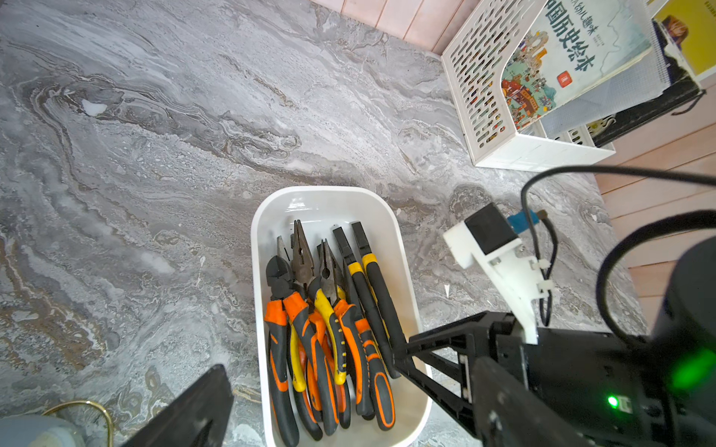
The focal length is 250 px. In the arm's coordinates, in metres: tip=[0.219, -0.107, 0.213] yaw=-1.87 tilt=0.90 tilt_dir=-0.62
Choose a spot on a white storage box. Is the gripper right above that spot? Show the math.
White storage box: pixel (326, 207)
Going straight down, the gripper lands at: (289, 348)
Gap right in the image ≈ 0.035 m
Gap up in the image ≈ 0.148 m
Image right, in the arm's axes = (cos(yaw), sin(yaw)) = (cos(-1.87), sin(-1.87)) = (-0.295, -0.956)
Image up, in the arm's axes = (-sin(yaw), cos(yaw)) = (0.956, -0.295)
Move = gap right * image right + gap up * image up = 0.035 * (-0.295, -0.956) + 0.148 * (0.956, -0.295) = (0.131, -0.077) m
New position = tip + move = (0.219, -0.107) + (0.131, -0.077) = (0.350, -0.184) m
Length of the move = sqrt(0.131^2 + (-0.077)^2) = 0.152 m
Lined up (within 0.02 m)? 0.152 >= 0.02, so no
